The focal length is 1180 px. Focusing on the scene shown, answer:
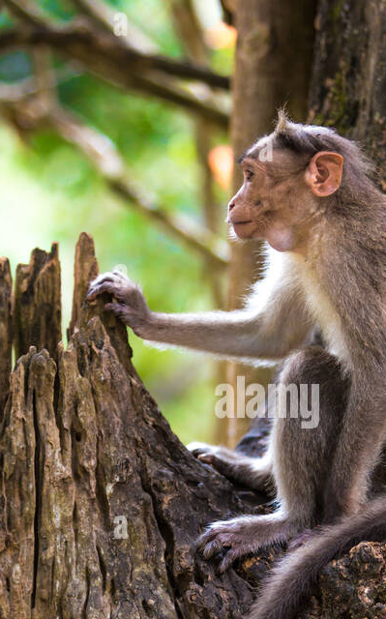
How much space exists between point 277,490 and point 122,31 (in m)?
3.90

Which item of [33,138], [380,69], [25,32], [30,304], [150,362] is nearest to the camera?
[30,304]

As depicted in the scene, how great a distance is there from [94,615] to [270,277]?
2.22m

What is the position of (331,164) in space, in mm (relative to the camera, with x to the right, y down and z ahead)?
(548, -567, 4734)

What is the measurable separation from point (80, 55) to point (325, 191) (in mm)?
4023

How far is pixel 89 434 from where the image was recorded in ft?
12.8

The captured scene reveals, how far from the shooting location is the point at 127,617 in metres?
3.53

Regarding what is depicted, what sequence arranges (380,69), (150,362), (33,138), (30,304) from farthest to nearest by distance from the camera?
(150,362) > (33,138) > (380,69) > (30,304)

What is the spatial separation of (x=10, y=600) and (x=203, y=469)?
0.93 meters

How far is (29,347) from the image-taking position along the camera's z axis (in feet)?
13.6

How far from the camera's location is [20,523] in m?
3.78

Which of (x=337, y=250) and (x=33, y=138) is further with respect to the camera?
(x=33, y=138)

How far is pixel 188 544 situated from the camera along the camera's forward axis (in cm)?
385

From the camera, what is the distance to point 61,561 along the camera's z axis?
369cm

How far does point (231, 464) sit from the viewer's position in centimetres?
495

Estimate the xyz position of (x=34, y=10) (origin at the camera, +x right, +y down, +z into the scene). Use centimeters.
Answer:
(-129, -244, 1018)

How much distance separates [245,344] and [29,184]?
808 cm

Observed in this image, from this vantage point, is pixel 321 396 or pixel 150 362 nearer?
pixel 321 396

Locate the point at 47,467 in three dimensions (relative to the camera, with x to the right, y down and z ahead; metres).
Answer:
(-0.47, 0.51, 3.83)

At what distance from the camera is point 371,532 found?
158 inches

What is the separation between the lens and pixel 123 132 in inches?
463

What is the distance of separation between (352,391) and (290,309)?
91 cm

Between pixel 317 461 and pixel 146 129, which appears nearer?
pixel 317 461
